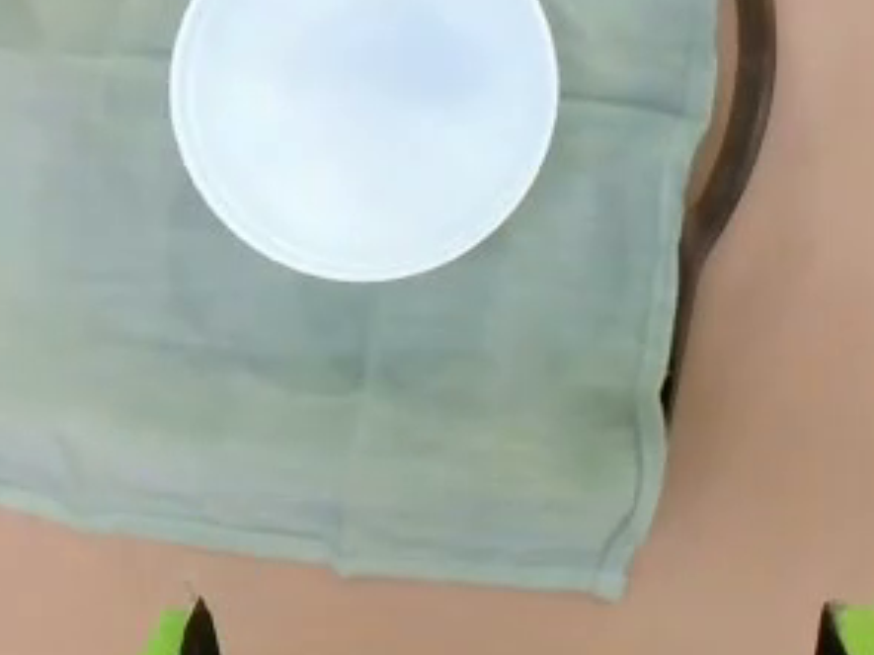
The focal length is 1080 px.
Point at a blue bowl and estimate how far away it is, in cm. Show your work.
Pixel: (365, 87)
Endpoints: (170, 88), (558, 88)
Size in the image = 558 − 170 = 388 px
True size ≈ 11.4 cm
Distance = focal length × true size / size in the image = 1080 × 11.4 / 388 = 31.7 cm
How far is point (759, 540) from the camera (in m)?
0.39
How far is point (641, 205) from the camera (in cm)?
35.6
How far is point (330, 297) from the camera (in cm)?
36.6
